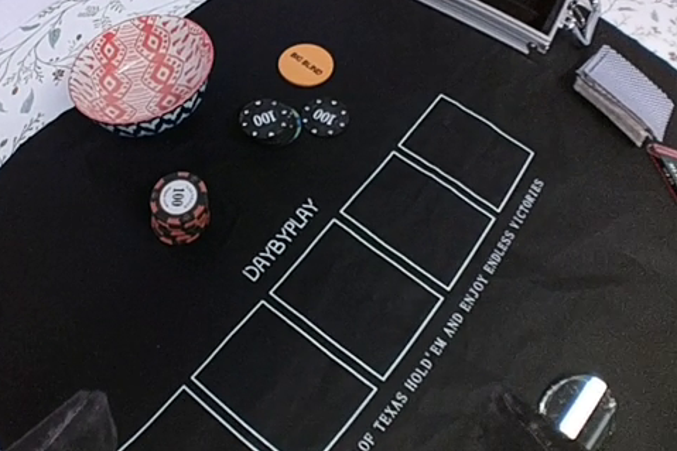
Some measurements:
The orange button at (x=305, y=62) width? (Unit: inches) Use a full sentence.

The real-world width of the orange button at (x=305, y=62) is close to 2.0 in.

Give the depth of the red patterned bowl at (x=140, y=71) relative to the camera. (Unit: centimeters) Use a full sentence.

The red patterned bowl at (x=140, y=71) sits 39.9 cm from the camera.

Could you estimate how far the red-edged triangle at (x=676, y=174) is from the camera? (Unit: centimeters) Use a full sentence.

In this image, the depth of the red-edged triangle at (x=676, y=174) is roughly 35.0 cm.

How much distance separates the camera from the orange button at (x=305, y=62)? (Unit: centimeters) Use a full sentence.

Measured from the camera, the orange button at (x=305, y=62) is 41.6 cm away.

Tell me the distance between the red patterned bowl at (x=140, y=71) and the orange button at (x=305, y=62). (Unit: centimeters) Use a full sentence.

The Euclidean distance from the red patterned bowl at (x=140, y=71) to the orange button at (x=305, y=62) measures 14.5 cm.

